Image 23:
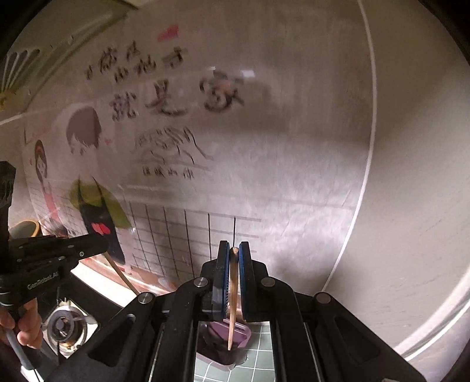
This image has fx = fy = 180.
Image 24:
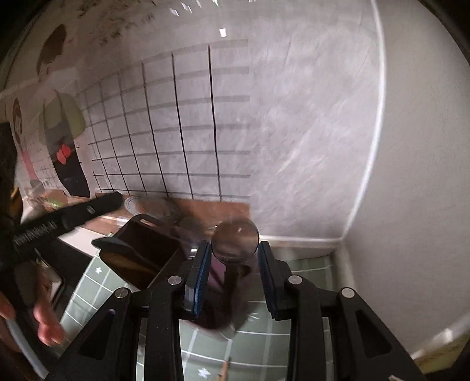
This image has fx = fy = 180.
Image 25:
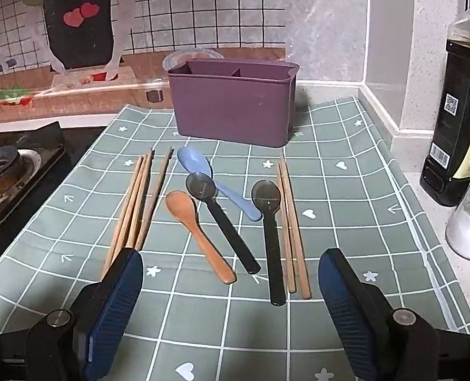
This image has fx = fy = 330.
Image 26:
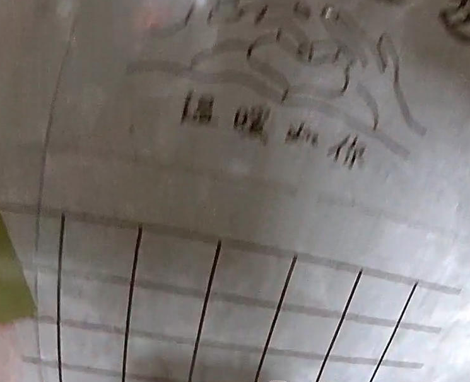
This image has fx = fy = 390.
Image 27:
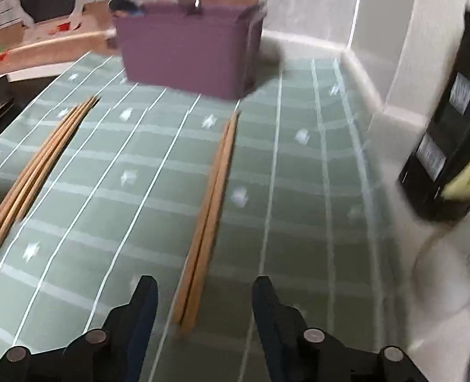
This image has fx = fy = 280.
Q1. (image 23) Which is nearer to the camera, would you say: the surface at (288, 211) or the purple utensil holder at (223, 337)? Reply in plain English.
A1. Pretty sure it's the surface at (288, 211).

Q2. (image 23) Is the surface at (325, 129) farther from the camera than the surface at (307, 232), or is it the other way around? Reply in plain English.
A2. It's the surface at (307, 232).

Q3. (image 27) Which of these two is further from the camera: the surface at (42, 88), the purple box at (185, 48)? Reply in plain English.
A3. The surface at (42, 88) is the more distant one.

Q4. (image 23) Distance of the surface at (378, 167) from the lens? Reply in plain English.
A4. I'd say 6.7 inches.

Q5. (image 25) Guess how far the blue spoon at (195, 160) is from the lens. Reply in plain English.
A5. Somewhere near 16.5 inches.

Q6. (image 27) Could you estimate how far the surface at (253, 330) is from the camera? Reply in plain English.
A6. Around 5.9 inches.

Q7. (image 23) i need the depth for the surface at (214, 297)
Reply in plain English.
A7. Depth: 2.8 inches.

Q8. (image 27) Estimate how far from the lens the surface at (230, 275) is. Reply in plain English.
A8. 6.9 inches or so.

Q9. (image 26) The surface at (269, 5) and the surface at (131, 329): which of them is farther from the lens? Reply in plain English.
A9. It's the surface at (131, 329).

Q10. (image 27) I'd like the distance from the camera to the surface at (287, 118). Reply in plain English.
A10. Depth: 12.0 inches.

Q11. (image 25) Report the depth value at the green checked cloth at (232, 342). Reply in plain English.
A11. I'd estimate 9.0 inches.

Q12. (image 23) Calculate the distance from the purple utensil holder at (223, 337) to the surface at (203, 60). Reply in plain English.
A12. Estimated: 18.7 inches.

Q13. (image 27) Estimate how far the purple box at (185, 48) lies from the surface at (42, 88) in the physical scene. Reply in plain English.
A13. Somewhere around 10.4 inches.

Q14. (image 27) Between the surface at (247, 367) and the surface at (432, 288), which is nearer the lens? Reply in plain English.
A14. The surface at (247, 367) is in front.

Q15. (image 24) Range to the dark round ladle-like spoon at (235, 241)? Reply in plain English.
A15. About 4.9 inches from the camera.

